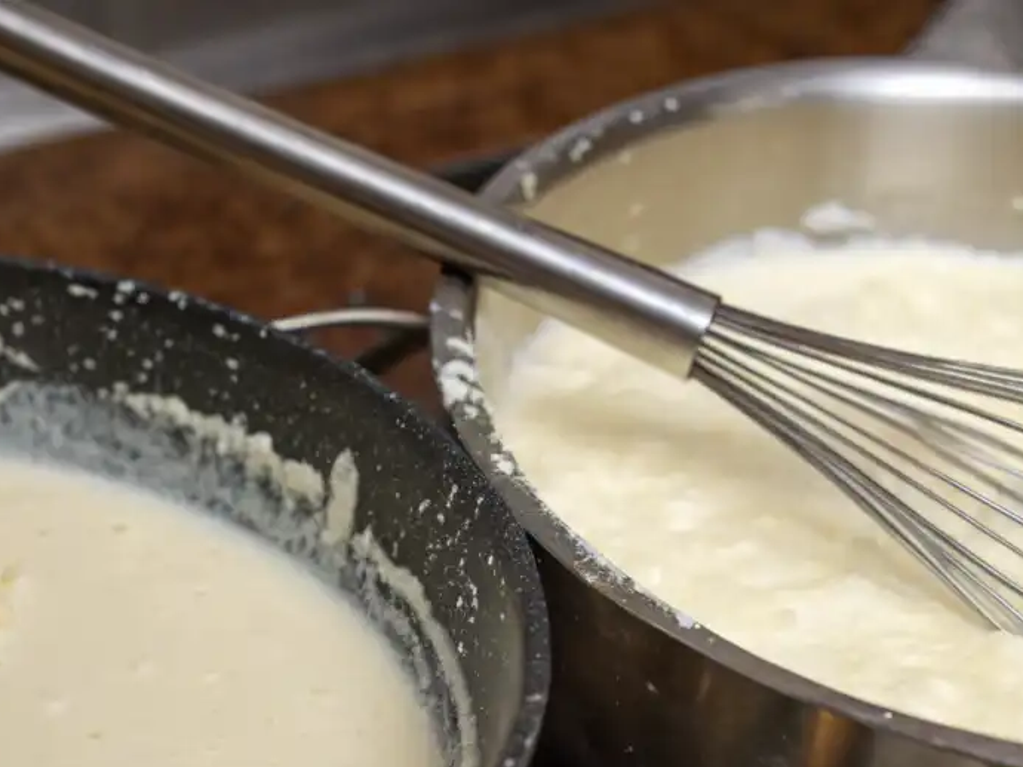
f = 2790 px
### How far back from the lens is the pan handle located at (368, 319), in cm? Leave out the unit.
87.2

